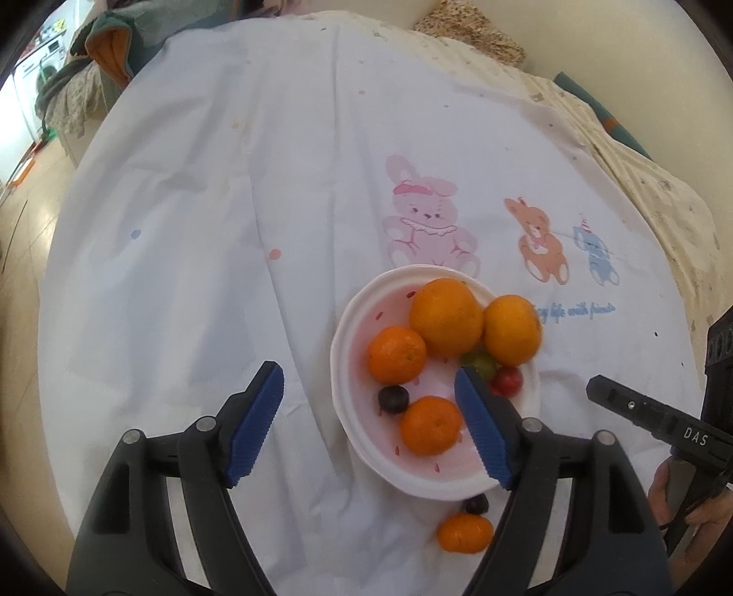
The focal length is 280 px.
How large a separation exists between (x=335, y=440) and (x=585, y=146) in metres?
0.850

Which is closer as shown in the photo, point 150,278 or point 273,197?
point 150,278

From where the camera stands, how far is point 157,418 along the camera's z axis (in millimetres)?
129

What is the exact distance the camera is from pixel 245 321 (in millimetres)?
185

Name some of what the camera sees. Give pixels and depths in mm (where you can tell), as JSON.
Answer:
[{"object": "loose mandarin", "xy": [465, 532]}, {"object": "white bowl", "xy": [341, 367], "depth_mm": 185}, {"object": "green grape", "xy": [481, 362]}, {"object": "loose dark grape", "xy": [477, 504], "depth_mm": 167}, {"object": "red tomato", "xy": [509, 381], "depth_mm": 212}, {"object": "white sheet", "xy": [206, 229], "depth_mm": 202}]

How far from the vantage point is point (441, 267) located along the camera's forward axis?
27.1 cm

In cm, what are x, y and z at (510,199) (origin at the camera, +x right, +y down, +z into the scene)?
(20.1, -13.2, 34.5)

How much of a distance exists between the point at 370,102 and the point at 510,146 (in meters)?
0.274

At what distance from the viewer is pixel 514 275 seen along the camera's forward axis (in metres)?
0.288

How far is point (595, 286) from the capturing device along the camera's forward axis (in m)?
0.326

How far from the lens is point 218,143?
0.239 metres

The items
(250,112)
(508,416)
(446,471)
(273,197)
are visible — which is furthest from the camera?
(250,112)

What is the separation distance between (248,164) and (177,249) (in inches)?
4.46

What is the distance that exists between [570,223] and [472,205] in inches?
8.62

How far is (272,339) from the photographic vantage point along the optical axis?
188 mm

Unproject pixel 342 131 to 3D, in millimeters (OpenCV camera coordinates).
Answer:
(-30, -193, 296)

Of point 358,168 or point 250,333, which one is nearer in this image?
point 250,333

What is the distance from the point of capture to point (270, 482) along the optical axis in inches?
5.63
